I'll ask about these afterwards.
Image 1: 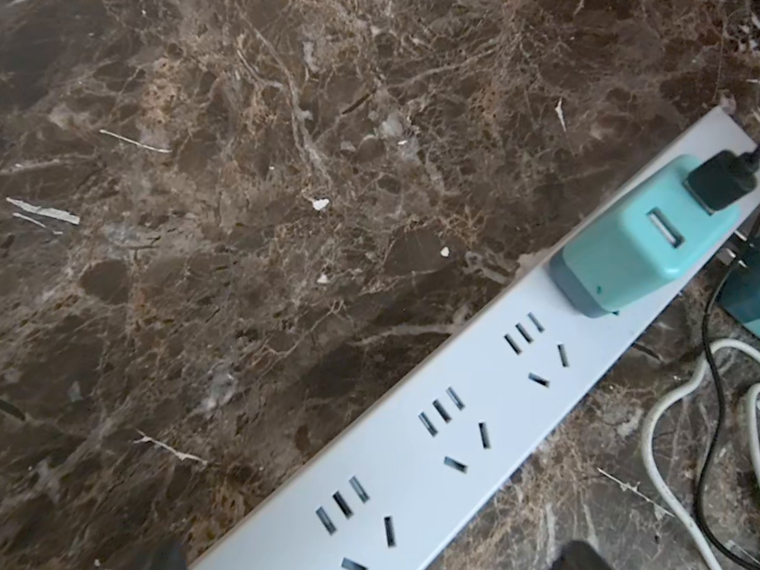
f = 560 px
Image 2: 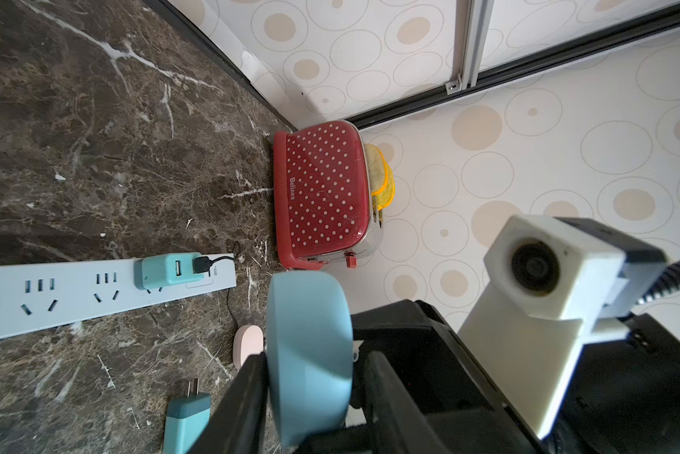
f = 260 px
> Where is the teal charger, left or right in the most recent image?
Left
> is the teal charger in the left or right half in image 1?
Right
